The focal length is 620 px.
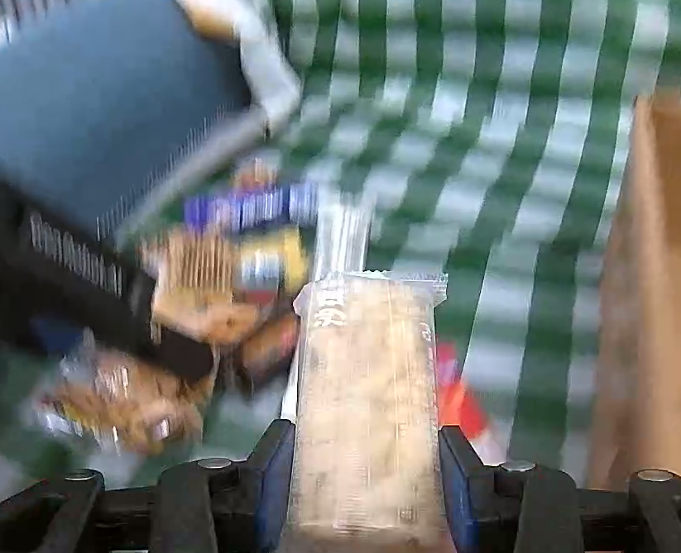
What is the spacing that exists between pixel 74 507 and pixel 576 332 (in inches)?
13.39

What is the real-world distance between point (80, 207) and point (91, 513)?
37.3 cm

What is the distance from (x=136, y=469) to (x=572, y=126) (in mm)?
470

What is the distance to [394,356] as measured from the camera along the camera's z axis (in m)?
0.15

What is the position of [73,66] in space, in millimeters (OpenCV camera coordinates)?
(-201, -158, 415)

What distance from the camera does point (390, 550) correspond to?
0.395 feet

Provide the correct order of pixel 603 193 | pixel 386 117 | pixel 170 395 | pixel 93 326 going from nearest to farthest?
pixel 93 326 < pixel 170 395 < pixel 603 193 < pixel 386 117

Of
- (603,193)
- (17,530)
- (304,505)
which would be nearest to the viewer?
(17,530)

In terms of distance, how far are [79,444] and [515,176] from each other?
0.38 m

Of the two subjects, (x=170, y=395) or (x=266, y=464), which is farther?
(x=170, y=395)

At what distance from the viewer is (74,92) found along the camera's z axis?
1.334 feet

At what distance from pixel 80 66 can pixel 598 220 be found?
40.7cm

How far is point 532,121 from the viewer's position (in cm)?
55.8

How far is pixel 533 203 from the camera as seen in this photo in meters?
0.46

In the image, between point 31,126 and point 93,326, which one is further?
point 31,126

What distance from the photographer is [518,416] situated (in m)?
0.32

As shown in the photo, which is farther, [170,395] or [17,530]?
[170,395]

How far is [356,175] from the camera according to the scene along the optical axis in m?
0.51

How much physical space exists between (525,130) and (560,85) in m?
0.06

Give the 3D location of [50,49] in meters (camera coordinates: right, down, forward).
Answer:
(-0.225, -0.177, 0.420)

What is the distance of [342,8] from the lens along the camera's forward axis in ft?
1.94

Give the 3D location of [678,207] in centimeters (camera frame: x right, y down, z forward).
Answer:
(21.3, -4.5, 34.9)

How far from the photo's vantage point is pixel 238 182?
1.662ft
